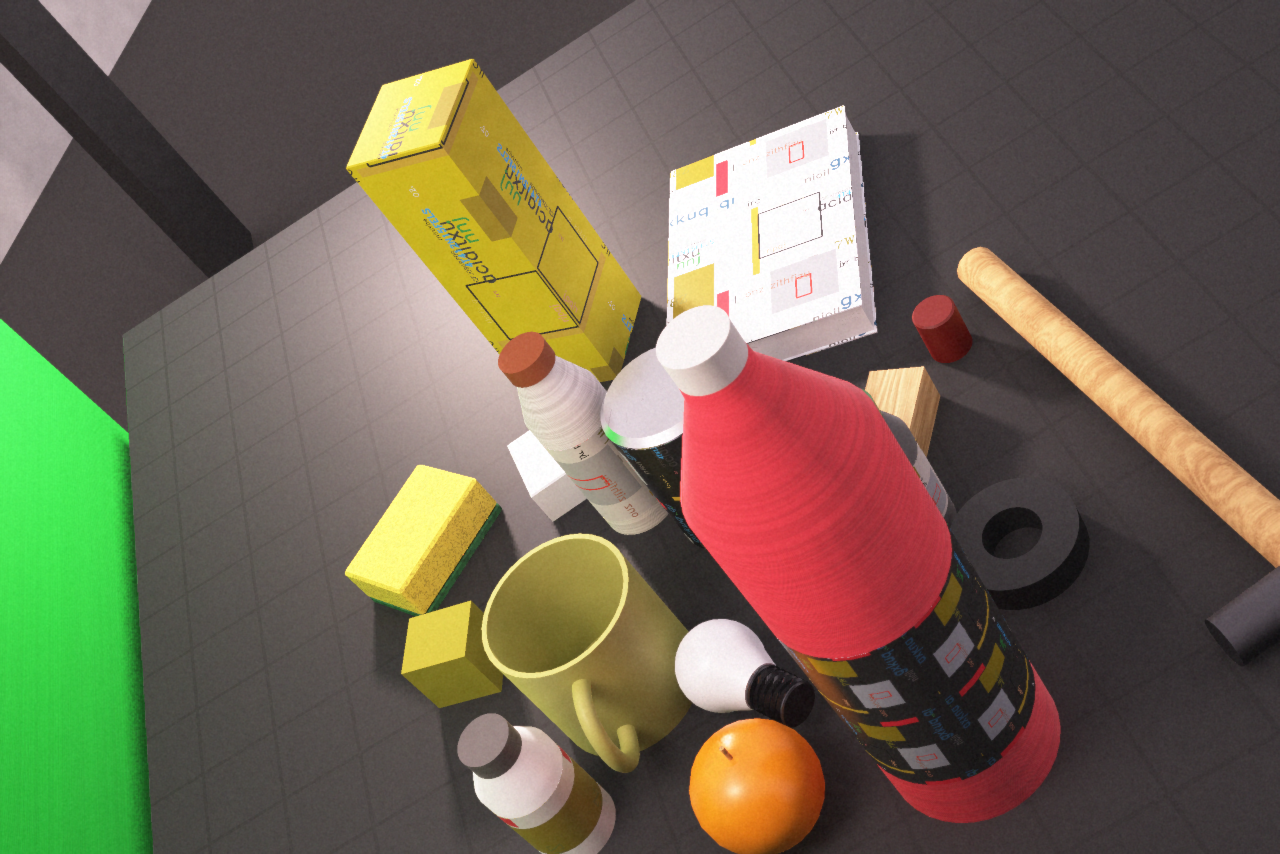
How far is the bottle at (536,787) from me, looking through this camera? 81.9 centimeters.
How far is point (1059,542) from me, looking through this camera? 82.2 centimeters.
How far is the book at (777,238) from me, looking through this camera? 106.1 centimeters.
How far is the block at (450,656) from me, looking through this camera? 94.6 centimeters.
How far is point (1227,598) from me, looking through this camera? 78.1 centimeters.
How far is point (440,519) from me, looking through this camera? 103.5 centimeters.
